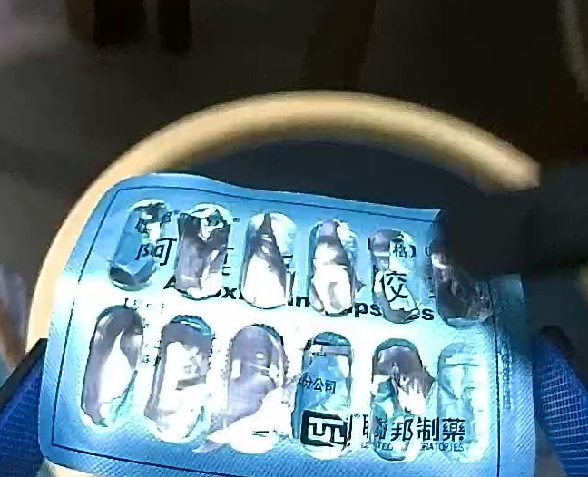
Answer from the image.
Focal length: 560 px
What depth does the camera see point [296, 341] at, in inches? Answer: about 3.9 inches
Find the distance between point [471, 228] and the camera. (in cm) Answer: about 10.1 centimetres
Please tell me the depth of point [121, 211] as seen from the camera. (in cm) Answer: about 10.6 centimetres
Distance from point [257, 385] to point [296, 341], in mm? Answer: about 11 millimetres
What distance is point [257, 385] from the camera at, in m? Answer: about 0.097 metres
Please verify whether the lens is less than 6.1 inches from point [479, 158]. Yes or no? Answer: no
